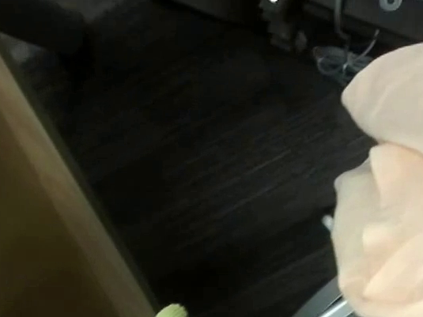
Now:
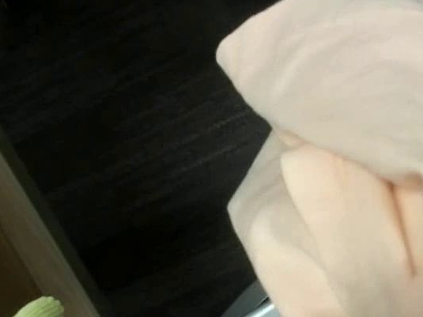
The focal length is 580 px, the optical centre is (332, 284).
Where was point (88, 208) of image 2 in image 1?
[140, 250]
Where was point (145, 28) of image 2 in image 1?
[189, 86]
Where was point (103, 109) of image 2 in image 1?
[152, 160]
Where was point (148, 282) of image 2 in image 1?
out of view
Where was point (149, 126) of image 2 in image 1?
[194, 172]
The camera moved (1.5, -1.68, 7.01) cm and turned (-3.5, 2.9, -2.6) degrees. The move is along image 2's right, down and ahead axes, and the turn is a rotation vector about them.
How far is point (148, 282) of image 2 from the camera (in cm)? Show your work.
In image 1: out of view, so can't triangulate
Depth by eye ≈ 130.2 cm
